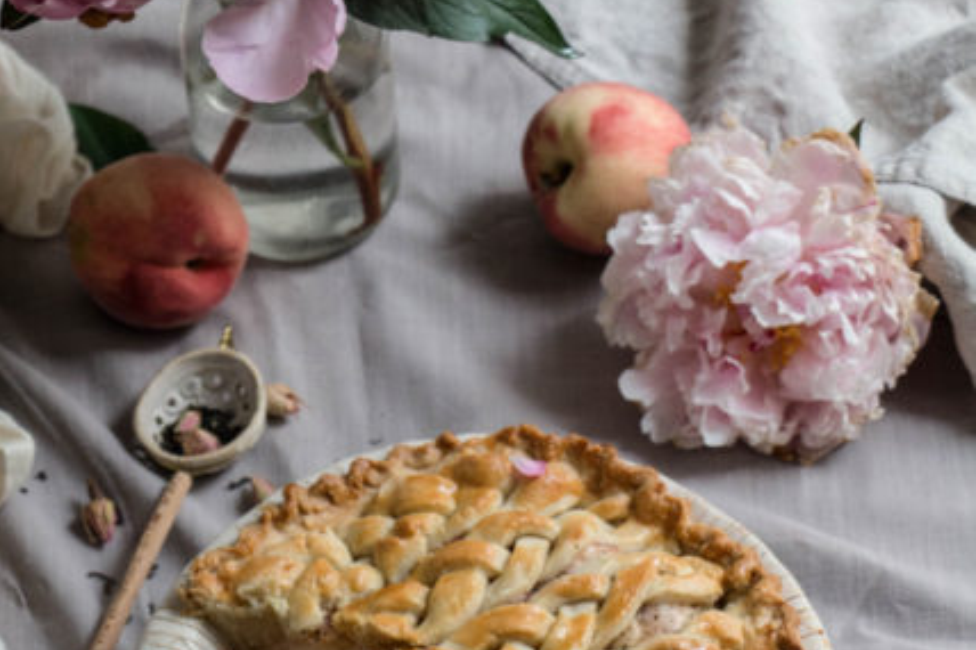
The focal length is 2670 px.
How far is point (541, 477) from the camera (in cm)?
106.0
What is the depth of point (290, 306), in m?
1.213
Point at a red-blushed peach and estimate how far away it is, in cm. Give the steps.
Location: (158, 240)
Endpoints: (69, 224), (247, 252)
Apparent size = sqrt((247 - 69)^2 + (252 - 224)^2) = 180 px
Physical size ≈ 7.8 cm
Distance = focal length * physical size / apparent size = 2670 * 7.8 / 180 = 115.7 cm
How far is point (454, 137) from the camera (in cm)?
127.7
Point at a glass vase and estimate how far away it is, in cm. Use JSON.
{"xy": [299, 142], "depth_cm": 118.1}
